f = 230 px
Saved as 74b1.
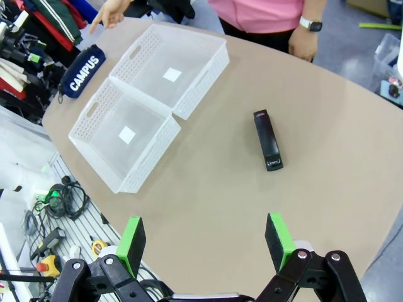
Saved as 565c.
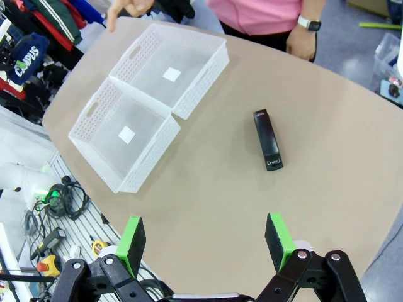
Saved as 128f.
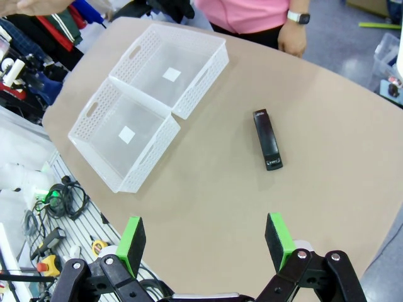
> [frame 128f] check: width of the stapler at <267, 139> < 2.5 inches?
yes
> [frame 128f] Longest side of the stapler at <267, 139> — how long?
around 4.7 inches
